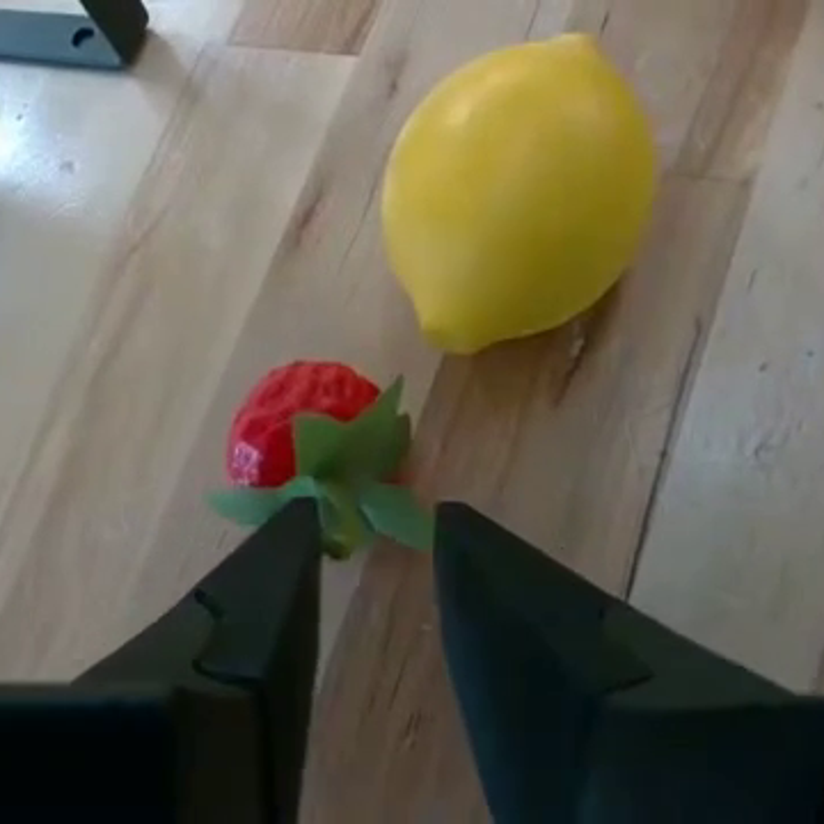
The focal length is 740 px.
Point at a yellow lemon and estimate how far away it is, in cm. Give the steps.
Location: (520, 184)
Endpoints: (382, 236), (654, 146)
Apparent size = √((654 - 382)² + (236 - 146)²) = 287 px
Physical size ≈ 4.5 cm
Distance from the camera = focal length · physical size / apparent size = 740 · 4.5 / 287 = 11.6 cm
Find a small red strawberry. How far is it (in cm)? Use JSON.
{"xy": [296, 429], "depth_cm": 11.0}
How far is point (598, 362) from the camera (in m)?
0.132
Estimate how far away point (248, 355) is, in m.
0.159
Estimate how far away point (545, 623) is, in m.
0.069
